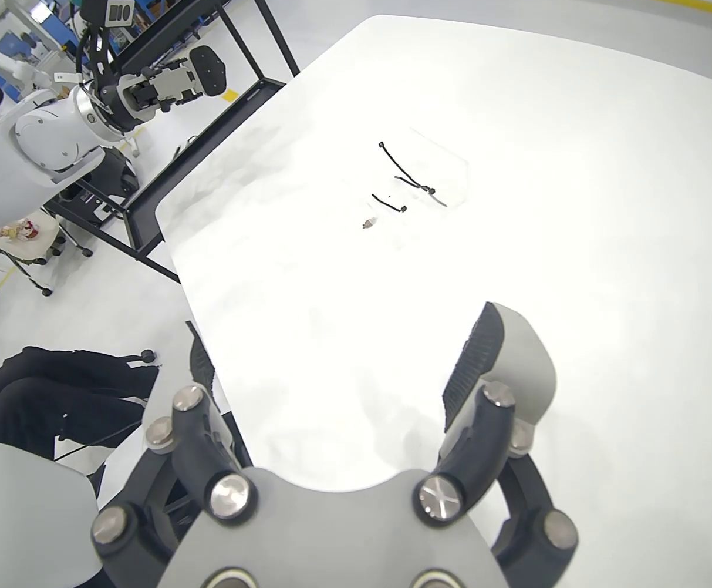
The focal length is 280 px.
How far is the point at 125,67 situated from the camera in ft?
2.07

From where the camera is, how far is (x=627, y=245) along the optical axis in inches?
8.71

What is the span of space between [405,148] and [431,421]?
0.31m

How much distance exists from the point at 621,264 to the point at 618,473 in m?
0.15

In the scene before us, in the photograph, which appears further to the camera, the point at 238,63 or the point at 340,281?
the point at 238,63

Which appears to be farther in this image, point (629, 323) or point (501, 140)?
point (501, 140)

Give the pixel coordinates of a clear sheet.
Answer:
(449, 175)

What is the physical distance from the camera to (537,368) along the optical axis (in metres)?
0.08

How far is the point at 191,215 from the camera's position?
1.525ft

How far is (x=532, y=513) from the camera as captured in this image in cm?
6.6

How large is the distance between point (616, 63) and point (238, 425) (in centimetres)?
58.6

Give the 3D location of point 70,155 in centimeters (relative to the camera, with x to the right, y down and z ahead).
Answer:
(-39.6, -19.1, 34.5)

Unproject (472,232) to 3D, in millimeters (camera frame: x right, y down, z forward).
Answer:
(111, -58, 276)

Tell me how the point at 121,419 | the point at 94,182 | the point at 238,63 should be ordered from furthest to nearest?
1. the point at 238,63
2. the point at 94,182
3. the point at 121,419

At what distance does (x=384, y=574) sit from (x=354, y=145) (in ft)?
1.41

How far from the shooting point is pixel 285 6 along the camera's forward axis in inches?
94.62

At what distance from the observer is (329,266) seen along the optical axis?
1.048 feet

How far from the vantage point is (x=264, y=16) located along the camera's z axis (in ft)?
2.19
